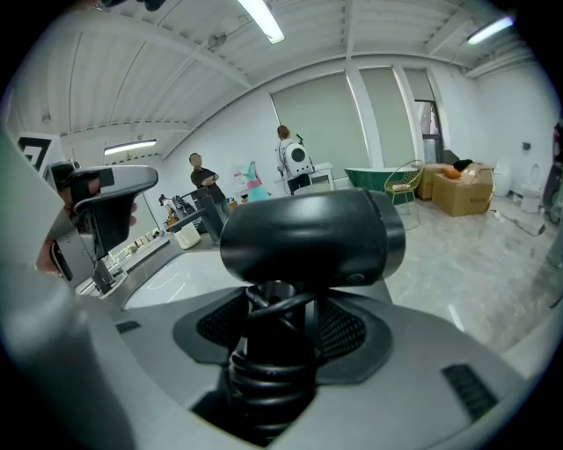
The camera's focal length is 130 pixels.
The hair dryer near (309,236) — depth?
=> About 0.2 feet
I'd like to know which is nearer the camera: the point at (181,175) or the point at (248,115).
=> The point at (248,115)
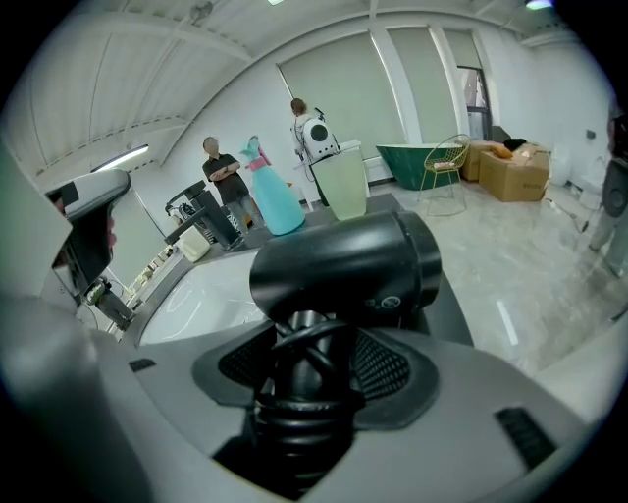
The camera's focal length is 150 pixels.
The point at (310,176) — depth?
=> About 6.4 feet
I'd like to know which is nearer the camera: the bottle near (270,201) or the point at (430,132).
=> The bottle near (270,201)
